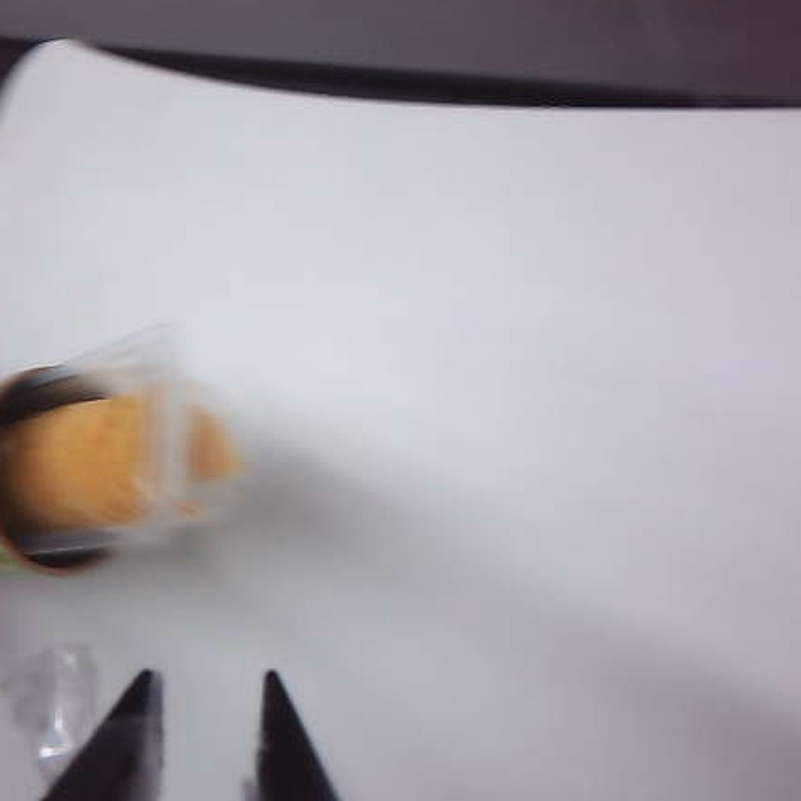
Is the gap between the fingertips and the chips @ [92, 459] smaller than 9 centimetres?
No
